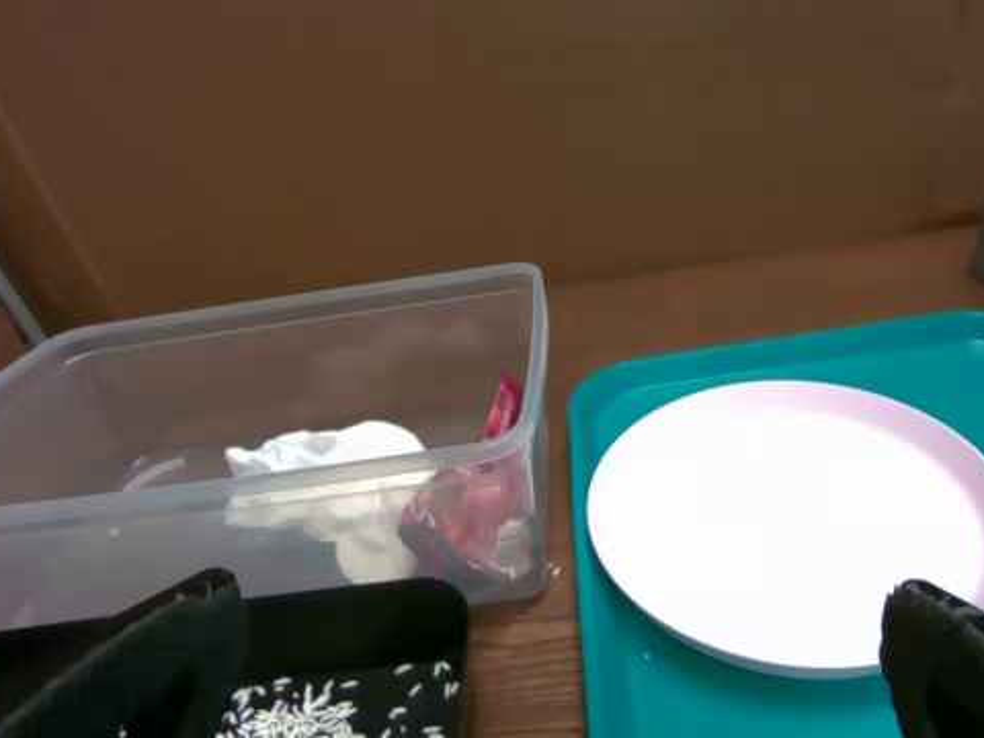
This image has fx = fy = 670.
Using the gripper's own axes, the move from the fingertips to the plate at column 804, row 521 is 11.2 centimetres to the right, 13.1 centimetres down and 18.1 centimetres forward.
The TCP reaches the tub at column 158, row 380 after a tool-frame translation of 26.5 centimetres to the left, 12.2 centimetres down and 31.0 centimetres forward.
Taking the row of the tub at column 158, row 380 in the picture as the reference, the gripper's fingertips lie below it.
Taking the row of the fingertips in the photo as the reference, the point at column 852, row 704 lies below it.
